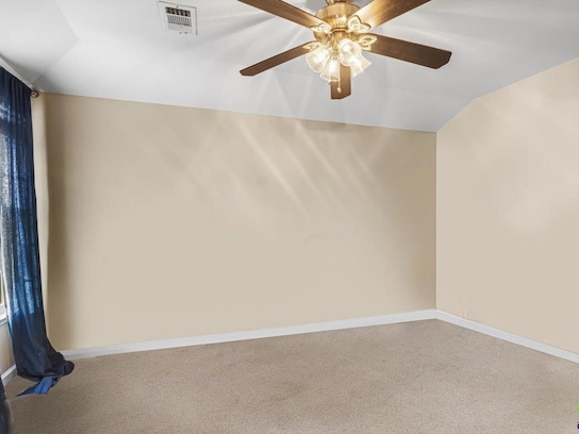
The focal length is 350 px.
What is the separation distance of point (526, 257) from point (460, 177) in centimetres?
109

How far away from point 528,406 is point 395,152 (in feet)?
8.66

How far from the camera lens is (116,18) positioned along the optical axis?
212 centimetres

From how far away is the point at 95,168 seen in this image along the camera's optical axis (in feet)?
9.98

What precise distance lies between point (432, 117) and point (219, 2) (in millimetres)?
2671

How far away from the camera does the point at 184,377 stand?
8.66ft

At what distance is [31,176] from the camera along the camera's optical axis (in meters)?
2.68

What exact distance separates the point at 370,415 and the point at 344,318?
168cm

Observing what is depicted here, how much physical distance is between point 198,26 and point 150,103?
1159 mm

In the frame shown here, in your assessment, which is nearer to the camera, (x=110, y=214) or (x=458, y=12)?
(x=458, y=12)

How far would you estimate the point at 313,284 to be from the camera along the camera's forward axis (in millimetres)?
3695

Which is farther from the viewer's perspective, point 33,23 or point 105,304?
point 105,304

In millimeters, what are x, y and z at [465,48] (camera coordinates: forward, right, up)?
(2604, 1302, 1246)

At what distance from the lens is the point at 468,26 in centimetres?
231

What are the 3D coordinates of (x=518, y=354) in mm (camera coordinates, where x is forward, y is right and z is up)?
(2947, 1918, -1153)

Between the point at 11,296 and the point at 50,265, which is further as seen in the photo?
the point at 50,265

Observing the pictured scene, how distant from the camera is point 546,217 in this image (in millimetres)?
2983

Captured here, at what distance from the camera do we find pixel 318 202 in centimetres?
372

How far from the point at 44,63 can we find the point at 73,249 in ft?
4.75

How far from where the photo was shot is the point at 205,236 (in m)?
3.34

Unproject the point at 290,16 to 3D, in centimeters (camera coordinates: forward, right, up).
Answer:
(163, 0, 93)

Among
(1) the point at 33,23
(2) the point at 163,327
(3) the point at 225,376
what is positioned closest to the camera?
(1) the point at 33,23

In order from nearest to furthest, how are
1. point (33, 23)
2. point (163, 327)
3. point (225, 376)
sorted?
point (33, 23), point (225, 376), point (163, 327)
